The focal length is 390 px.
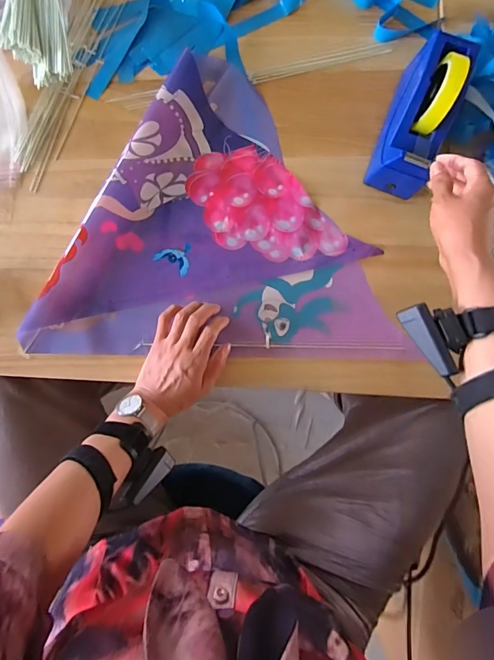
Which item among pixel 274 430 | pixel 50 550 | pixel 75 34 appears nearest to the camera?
pixel 50 550

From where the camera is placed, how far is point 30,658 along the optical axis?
0.341 m

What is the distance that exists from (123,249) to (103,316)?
0.326 ft

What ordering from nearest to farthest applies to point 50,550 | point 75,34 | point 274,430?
point 50,550
point 75,34
point 274,430

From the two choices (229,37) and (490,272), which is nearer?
(490,272)

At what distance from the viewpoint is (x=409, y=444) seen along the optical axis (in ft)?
1.922

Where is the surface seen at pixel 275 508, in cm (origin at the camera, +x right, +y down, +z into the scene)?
(3.5, 23.7, 61.5)

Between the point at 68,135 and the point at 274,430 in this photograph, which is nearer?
the point at 68,135

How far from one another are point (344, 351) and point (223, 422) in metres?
0.592

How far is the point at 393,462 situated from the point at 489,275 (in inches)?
11.77

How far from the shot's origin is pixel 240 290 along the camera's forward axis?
56.3cm

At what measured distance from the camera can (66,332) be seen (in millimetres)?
549

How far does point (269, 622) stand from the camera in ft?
0.980

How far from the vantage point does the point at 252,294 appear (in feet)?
1.853

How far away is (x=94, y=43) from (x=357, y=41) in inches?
16.85

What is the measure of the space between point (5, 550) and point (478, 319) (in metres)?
0.454

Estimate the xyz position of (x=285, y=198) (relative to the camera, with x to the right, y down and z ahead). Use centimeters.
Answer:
(5.7, -19.9, 56.6)

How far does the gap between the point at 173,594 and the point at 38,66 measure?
22.15 inches

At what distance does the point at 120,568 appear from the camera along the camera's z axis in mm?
456

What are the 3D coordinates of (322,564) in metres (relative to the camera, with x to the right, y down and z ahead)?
(0.088, 0.276, 0.561)

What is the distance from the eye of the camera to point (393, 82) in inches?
22.58

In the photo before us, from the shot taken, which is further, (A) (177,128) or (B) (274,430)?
(B) (274,430)

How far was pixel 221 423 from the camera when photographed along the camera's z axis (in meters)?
1.101
